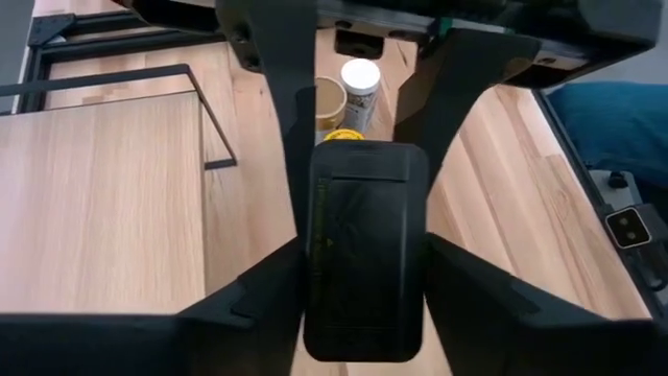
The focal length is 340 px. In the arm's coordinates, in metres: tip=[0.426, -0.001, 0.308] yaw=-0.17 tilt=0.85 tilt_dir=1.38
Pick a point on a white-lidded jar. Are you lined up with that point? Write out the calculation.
White-lidded jar: at (360, 71)
Spot straight below the gripper: (367, 250)
Gap right in the image ≈ 0.022 m, after correcting for the viewing angle (in raw pixels, the point is left of the landing spot)
Gap up in the image ≈ 0.271 m
Image right, in the arm's axes = (cos(yaw), sin(yaw)) = (cos(-0.17), sin(-0.17)) = (0.986, -0.169)
Image up, in the arm's axes = (-sin(yaw), cos(yaw)) = (0.169, 0.986)
Move = gap right · image right + gap up · image up = 0.022 · (0.986, -0.169) + 0.271 · (0.169, 0.986) = (0.067, 0.263) m
Target = tip + move = (0.426, -0.001) + (0.067, 0.263) = (0.493, 0.262) m
Length of the move = √(0.067² + 0.263²) = 0.271 m
Lined up (within 0.02 m)? 0.271 ≥ 0.02, so no
